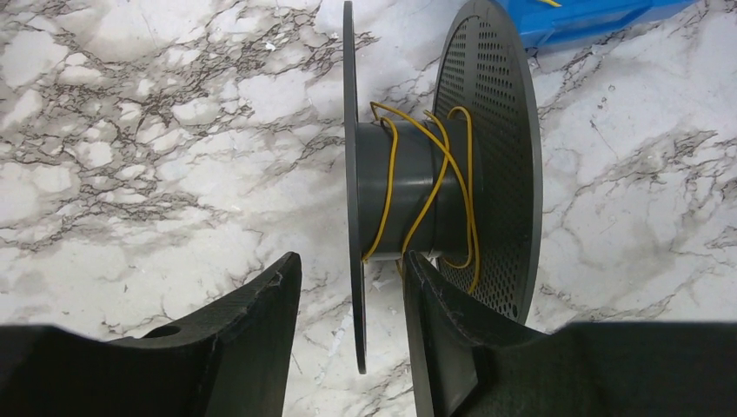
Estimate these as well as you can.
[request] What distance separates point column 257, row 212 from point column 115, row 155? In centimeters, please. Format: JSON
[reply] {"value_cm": 13.1}
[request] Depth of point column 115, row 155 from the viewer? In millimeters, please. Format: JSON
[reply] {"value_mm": 318}
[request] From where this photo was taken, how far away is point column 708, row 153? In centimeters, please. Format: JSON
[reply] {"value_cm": 32.8}
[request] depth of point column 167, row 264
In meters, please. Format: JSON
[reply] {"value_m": 0.321}
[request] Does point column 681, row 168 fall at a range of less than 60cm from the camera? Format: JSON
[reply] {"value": true}
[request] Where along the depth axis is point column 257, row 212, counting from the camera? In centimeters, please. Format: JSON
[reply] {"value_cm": 32.1}
